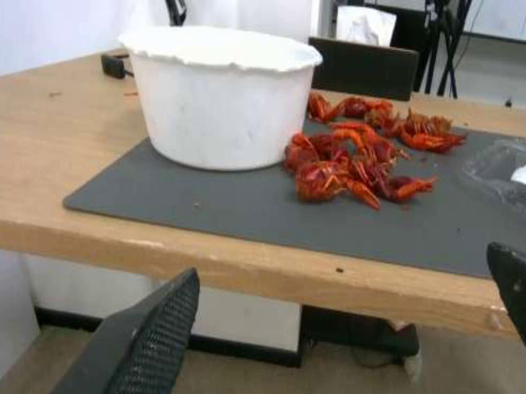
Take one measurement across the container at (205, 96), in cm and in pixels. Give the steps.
Real span ≈ 17.7 cm
Edges: (138, 90), (305, 107)
Span in pixels = √((305 − 138)² + (107 − 90)²) = 168 px
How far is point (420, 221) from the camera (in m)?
0.336
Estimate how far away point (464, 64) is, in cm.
270.3
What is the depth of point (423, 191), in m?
0.363
